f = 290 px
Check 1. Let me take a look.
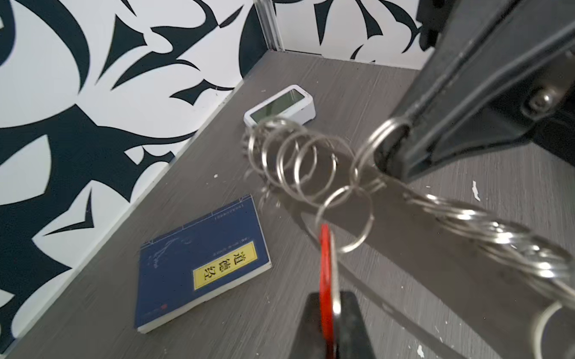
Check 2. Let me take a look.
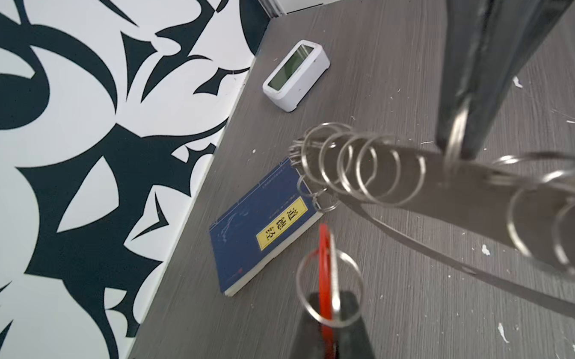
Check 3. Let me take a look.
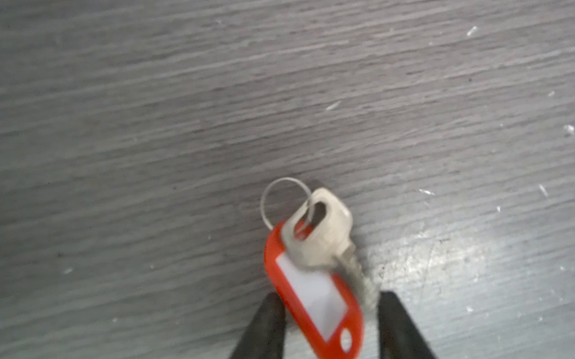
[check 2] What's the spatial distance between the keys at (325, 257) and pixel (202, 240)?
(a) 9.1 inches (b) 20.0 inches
(b)

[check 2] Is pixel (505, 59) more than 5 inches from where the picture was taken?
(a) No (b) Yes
(a)

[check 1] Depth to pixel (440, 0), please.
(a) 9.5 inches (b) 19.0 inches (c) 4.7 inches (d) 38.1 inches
(c)

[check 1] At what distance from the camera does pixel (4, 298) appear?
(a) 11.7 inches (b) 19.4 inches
(b)

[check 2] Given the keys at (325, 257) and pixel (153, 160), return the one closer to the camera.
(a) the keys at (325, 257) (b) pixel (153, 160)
(a)

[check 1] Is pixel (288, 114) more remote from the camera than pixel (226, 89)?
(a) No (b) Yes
(a)

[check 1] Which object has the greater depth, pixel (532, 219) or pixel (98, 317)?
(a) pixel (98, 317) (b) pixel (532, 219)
(a)

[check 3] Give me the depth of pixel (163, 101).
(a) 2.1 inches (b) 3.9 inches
(b)

